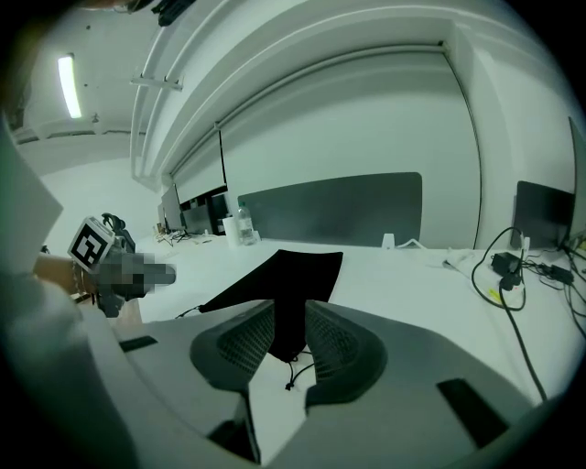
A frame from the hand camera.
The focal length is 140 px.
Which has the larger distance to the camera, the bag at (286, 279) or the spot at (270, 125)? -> The spot at (270, 125)
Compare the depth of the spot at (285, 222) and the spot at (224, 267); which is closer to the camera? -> The spot at (224, 267)
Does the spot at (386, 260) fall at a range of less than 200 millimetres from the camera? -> No
